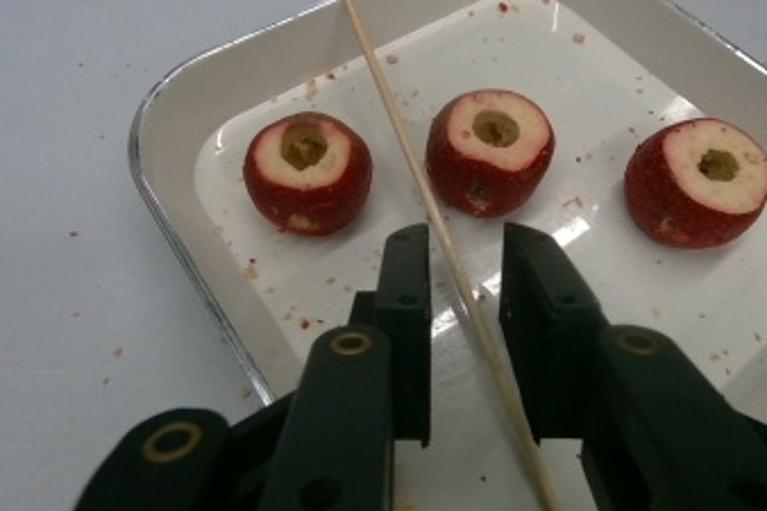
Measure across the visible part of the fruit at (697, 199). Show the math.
True size: about 3.1 cm
Edge pixels: (697, 119), (697, 246)
Size in the image = 246 - 119 = 127 px
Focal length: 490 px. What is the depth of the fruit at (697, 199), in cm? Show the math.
Distance from the camera = focal length * true size / size in the image = 490 * 3.1 / 127 = 12.0 cm
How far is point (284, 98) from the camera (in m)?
0.141
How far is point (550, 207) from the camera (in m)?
0.127
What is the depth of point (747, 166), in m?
0.112
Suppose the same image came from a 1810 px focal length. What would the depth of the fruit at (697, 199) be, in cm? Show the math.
Distance from the camera = focal length * true size / size in the image = 1810 * 3.1 / 127 = 44.2 cm
